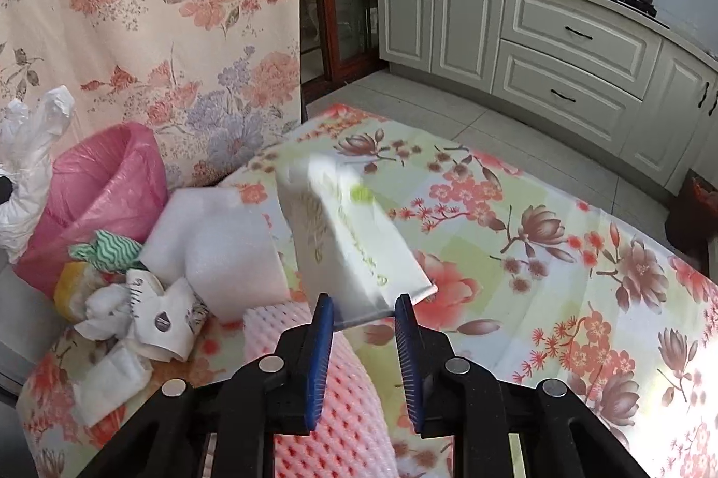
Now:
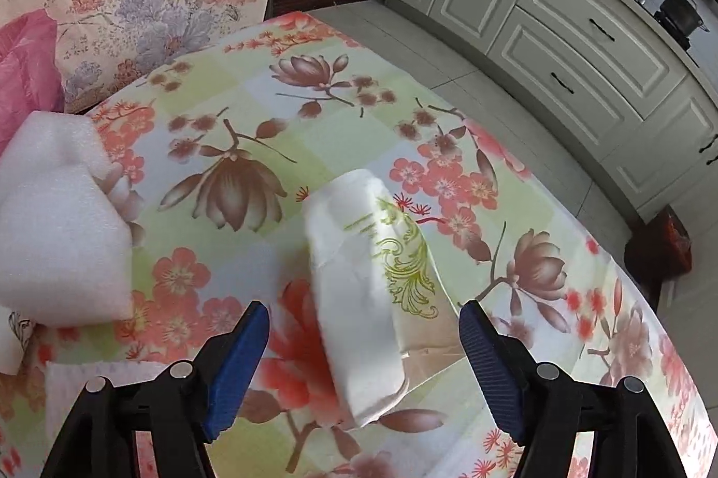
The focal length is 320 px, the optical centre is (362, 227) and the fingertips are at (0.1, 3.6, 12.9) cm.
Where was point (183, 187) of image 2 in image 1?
[302, 227]
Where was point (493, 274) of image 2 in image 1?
[509, 236]
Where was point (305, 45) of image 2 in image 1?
[351, 128]
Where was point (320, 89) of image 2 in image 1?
[372, 154]
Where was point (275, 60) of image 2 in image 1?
[335, 142]
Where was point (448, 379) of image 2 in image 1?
[496, 299]
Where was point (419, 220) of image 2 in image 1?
[454, 216]
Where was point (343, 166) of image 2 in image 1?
[401, 197]
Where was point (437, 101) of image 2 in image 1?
[449, 144]
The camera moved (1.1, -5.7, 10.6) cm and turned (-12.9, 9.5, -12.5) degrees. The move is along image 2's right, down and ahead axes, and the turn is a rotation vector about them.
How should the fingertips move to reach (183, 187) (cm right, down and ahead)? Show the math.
Match in image 1: (302, 227)
Lens distortion: too large to triangulate
Depth: about 16.3 cm
Right of the camera: about -10.3 cm
Down from the camera: about -2.3 cm
From the fingertips = (right, down, depth) - fingertips = (-10.3, -2.3, 16.3) - (0.1, 3.6, 12.9) = (-10.4, -5.9, 3.4) cm
Between the fingers? no
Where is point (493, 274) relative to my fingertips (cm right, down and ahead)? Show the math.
Match in image 1: (509, 236)
Lens distortion: small
Without the rotation = (509, 236) rotated by (12.9, -9.5, 12.5) degrees = (452, 190)
Parallax in y = 190 - 274 = -84 px
Pixels from centre = 190 - 227 = -37 px
Depth = (focal length * move down - pixels from centre * move ahead) / parallax = (320 * (-5.7) - (-37) * 10.6) / (-84) = (-1824 - (-392.2)) / (-84) = -1431.8 / (-84) = 17.0 cm
Right of the camera: about 7.5 cm
Down from the camera: about 2.7 cm
From the fingertips = (right, down, depth) - fingertips = (7.5, 2.7, 17.0) - (0.1, 3.6, 12.9) = (7.4, -0.9, 4.1) cm
Between the fingers? no
